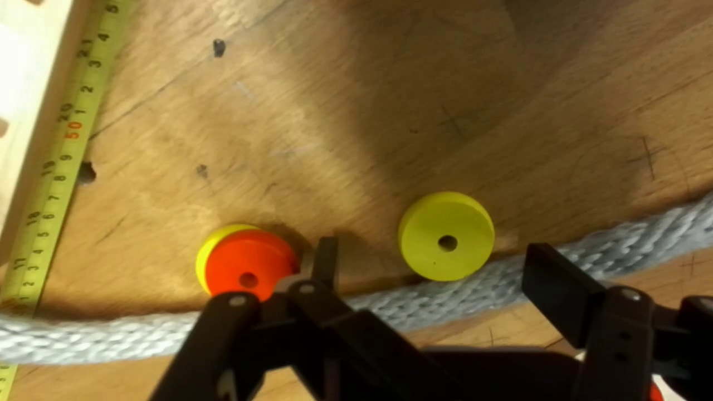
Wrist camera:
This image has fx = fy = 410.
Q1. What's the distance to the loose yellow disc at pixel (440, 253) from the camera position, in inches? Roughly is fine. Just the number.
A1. 6

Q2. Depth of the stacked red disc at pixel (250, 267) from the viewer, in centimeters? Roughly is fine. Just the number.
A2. 15

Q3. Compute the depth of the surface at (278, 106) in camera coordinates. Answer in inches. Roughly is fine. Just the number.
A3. 6

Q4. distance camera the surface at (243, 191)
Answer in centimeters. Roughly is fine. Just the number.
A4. 16

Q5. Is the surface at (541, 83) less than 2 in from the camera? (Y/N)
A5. N

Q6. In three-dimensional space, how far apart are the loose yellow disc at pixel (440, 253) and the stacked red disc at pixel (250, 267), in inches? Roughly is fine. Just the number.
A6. 3

